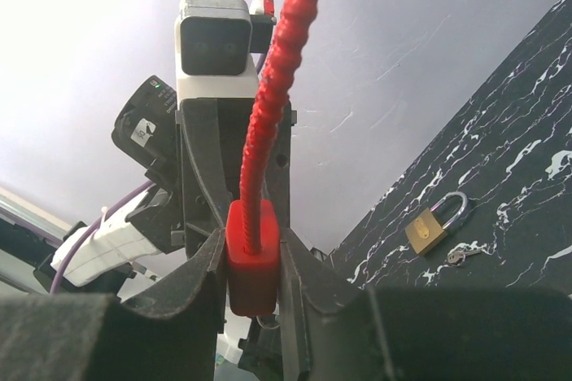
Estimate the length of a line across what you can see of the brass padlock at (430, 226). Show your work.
Physical span ≈ 10.1 cm
Opposite edges: (411, 246), (463, 194)
Apparent span = √((463 - 411)² + (246 - 194)²) = 74 px
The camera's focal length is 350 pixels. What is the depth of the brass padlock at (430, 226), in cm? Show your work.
Distance = focal length · physical span / apparent span = 350 · 10.1 / 74 = 47.8 cm
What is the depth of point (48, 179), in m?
0.765
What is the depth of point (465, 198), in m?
0.479
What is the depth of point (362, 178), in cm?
75.1
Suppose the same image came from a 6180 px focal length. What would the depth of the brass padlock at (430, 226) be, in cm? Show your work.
Distance = focal length · physical span / apparent span = 6180 · 10.1 / 74 = 843.5 cm
